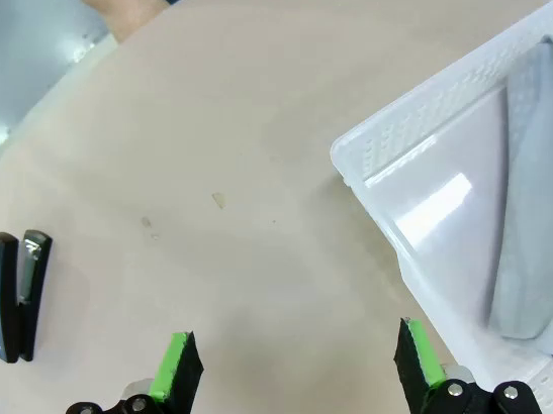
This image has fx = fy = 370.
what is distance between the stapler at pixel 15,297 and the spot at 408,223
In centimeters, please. 31.4 cm
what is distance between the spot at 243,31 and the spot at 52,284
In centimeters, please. 27.4 cm
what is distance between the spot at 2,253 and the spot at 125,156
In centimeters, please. 13.0 cm
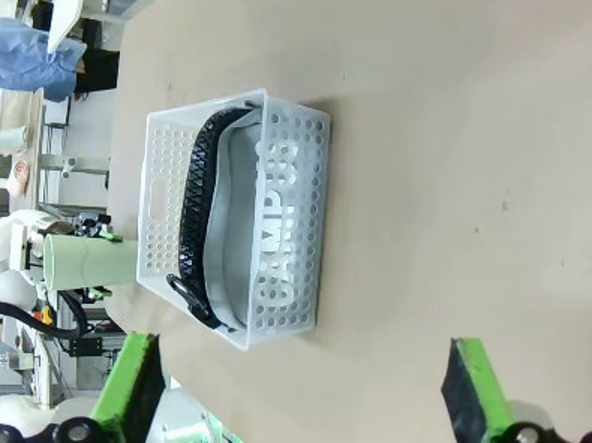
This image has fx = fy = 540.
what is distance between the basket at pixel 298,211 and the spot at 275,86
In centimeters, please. 15.8 cm
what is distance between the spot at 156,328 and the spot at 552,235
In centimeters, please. 64.8 cm
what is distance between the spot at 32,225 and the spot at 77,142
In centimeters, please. 358.7 cm
